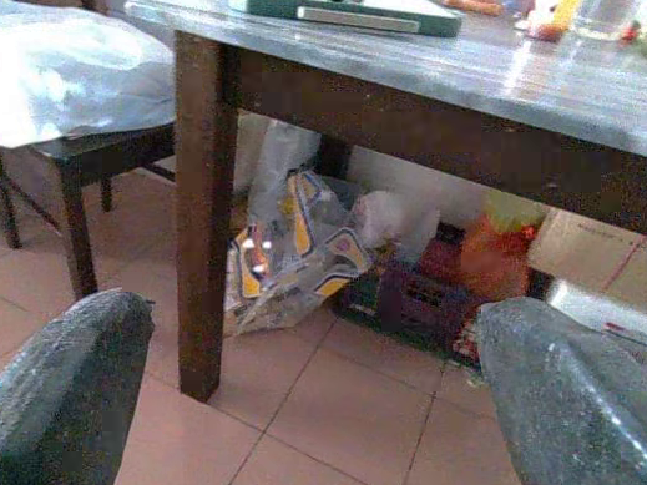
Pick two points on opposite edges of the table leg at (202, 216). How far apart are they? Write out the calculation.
Physical size: about 7.4 cm
Edges: (177, 216), (228, 216)
Size in the image = 228 - 177 = 51 px
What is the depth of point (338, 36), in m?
0.528
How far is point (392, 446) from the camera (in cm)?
95.8
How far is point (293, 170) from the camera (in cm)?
111.6
